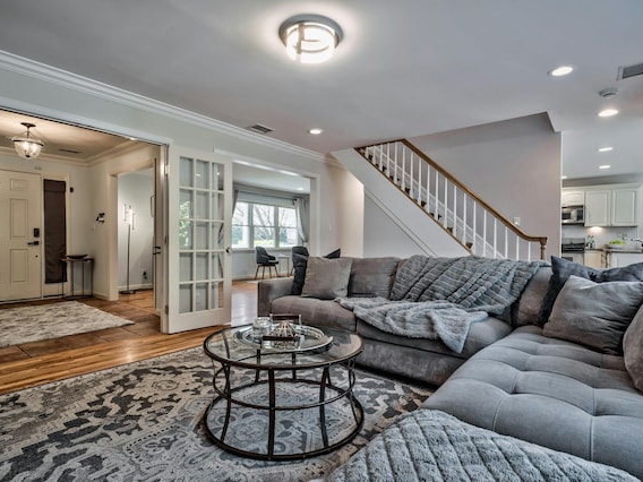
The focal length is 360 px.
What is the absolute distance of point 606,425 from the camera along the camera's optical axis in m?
1.13

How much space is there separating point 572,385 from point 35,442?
2.40 m

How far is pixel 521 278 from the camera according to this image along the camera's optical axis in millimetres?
2716

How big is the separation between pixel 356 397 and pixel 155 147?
4.14 meters

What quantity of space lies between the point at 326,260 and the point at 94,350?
7.55ft

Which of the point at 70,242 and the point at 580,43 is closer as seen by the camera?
the point at 580,43

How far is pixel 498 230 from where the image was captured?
497 cm

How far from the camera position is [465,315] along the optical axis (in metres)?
2.50

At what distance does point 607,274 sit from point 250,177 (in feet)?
23.5

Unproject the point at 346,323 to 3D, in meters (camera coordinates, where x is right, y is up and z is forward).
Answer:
(0.20, -0.64, 2.82)

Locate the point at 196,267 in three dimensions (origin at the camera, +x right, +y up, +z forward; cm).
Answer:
(-145, -31, 415)

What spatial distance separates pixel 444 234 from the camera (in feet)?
15.9

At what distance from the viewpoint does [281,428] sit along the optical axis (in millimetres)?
1879

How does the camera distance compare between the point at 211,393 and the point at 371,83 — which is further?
the point at 371,83

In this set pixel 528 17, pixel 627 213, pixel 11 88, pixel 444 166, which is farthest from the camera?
pixel 627 213

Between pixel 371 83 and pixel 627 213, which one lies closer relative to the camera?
pixel 371 83

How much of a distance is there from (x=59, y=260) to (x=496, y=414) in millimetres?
6992

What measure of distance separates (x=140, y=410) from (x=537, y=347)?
2217mm

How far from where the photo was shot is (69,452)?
164 centimetres

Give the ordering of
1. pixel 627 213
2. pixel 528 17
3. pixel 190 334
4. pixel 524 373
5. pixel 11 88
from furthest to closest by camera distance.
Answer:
1. pixel 627 213
2. pixel 190 334
3. pixel 11 88
4. pixel 528 17
5. pixel 524 373

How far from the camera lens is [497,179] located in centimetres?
536

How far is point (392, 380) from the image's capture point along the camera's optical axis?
101 inches

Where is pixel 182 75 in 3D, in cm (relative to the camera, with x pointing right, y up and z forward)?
(-117, 140, 302)
